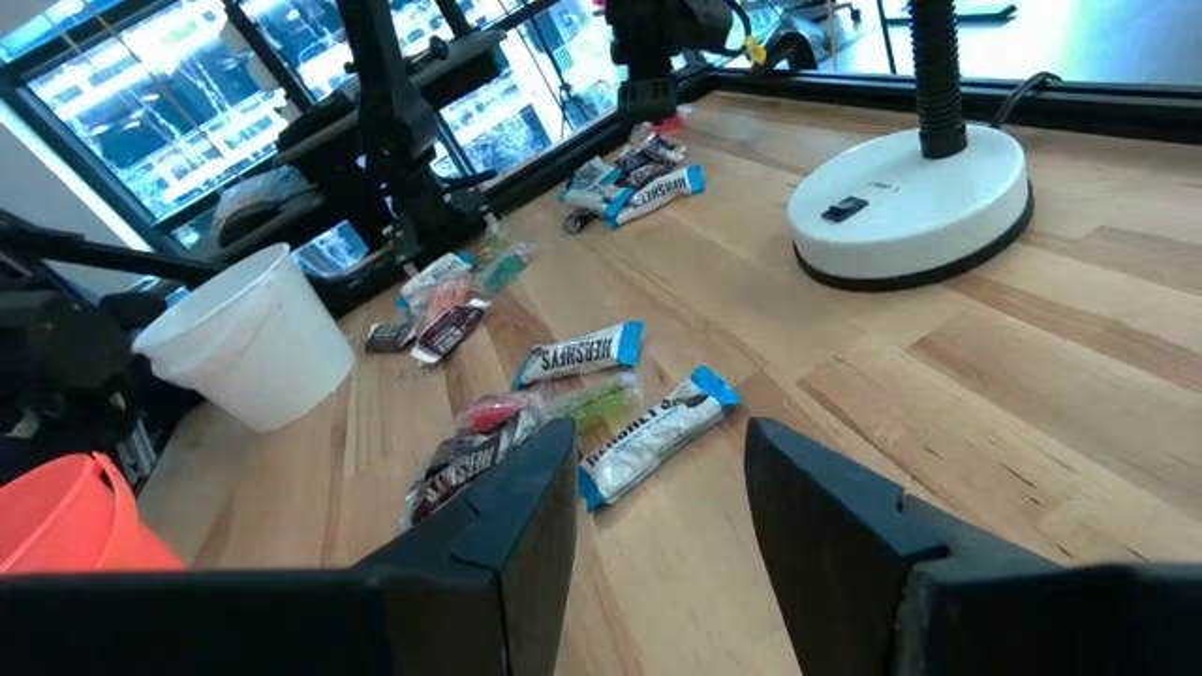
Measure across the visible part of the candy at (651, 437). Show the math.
Actual size ≈ 2.3 cm
Endpoints: (638, 420), (667, 457)
Size in the image = sqrt((667 - 638)^2 + (457 - 420)^2) = 47 px
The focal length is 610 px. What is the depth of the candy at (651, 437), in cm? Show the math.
Depth = focal length * actual size / size in the image = 610 * 2.3 / 47 = 29.9 cm
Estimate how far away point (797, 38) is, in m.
0.640
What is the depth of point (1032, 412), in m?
0.233
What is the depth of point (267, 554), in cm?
38.9
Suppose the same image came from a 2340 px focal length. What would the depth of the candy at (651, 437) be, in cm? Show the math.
Depth = focal length * actual size / size in the image = 2340 * 2.3 / 47 = 114.5 cm
